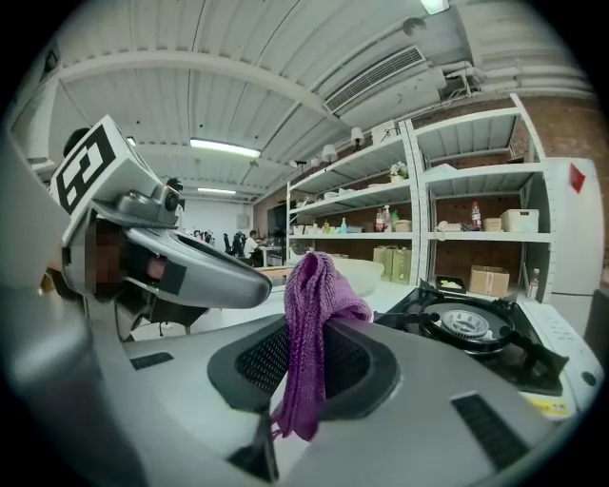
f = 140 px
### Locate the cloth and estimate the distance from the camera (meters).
(309,334), 0.082 m

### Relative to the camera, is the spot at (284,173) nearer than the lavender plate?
No lavender plate in view, so I can't say.

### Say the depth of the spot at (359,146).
About 1.418 m.

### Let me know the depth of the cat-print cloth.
No cat-print cloth in view, so I can't say.

